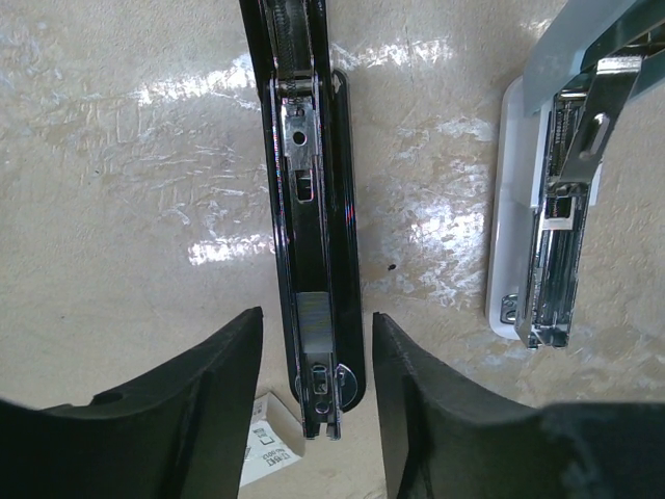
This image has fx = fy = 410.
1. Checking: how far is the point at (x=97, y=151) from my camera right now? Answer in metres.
0.16
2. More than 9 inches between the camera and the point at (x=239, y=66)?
No
